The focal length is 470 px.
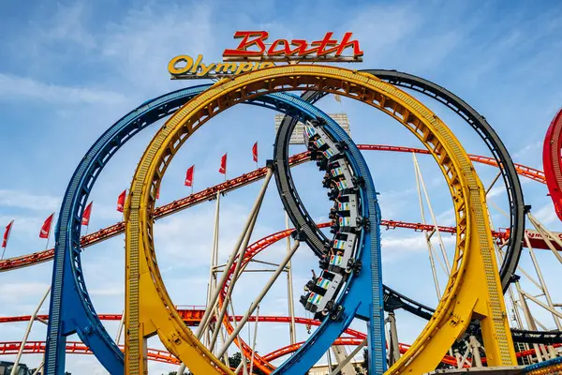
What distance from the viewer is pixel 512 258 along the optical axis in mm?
14672

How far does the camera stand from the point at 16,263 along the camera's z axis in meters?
22.3

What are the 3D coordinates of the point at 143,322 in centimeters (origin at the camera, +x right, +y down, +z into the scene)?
(-293, 289, 1009)

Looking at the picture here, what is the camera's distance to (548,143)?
610 inches

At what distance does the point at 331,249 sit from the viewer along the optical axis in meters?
13.1

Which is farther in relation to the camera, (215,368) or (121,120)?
(121,120)

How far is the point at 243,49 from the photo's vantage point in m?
14.5

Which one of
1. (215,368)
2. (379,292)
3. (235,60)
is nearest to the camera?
(215,368)

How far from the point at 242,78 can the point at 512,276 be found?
33.5ft

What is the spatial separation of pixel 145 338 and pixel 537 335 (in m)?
12.5

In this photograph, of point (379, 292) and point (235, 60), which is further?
point (235, 60)

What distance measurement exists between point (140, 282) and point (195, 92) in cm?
609

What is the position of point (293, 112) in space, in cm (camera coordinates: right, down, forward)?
(39, -234, 1466)

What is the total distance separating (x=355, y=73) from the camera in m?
13.1

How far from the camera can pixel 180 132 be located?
1234cm

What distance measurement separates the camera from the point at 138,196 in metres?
11.2

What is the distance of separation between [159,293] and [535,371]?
23.9ft

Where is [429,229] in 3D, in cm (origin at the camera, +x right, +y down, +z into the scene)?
(755, 212, 2403)

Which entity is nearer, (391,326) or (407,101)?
(407,101)

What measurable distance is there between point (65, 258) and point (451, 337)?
9.74 meters

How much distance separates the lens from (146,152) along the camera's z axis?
11.9 meters

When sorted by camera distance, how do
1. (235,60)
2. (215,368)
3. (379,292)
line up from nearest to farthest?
(215,368) < (379,292) < (235,60)

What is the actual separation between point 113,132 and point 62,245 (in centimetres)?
354
